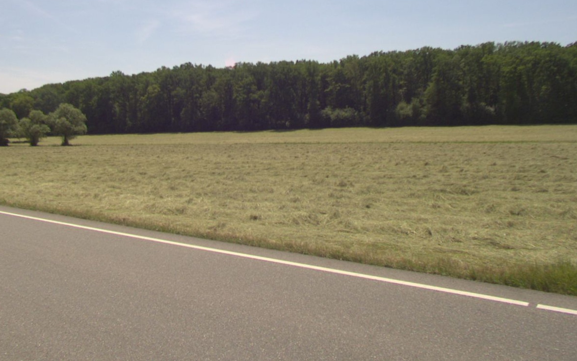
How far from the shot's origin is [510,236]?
12.4 metres

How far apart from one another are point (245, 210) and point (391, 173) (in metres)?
17.8

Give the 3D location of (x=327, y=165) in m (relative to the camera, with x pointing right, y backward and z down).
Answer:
(3.17, -41.96, -1.26)

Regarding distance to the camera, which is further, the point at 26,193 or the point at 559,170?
the point at 559,170

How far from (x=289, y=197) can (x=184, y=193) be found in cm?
497

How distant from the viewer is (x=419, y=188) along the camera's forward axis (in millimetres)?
23955

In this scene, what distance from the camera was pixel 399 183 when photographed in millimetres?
25971

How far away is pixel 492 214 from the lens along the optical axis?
1612 centimetres

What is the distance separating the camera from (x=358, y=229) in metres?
13.6

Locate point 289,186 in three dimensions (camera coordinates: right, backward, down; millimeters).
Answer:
(3, -24995, 276)

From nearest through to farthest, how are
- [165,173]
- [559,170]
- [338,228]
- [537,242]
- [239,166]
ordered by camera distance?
[537,242] < [338,228] < [559,170] < [165,173] < [239,166]

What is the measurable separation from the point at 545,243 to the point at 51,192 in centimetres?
2305

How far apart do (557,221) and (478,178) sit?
13035 mm

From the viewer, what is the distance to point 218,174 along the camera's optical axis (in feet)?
114

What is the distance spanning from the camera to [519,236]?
40.8 ft

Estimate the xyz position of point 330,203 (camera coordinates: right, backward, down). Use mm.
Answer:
(1543, -18969, 817)

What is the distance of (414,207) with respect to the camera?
18281 millimetres

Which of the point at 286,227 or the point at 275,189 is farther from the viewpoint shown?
the point at 275,189

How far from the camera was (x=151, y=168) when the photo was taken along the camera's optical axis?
44845 mm

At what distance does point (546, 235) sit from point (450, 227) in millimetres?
2498

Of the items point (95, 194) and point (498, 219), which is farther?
point (95, 194)

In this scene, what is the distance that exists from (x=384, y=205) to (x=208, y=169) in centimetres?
2543

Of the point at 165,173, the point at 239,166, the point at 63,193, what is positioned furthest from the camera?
the point at 239,166
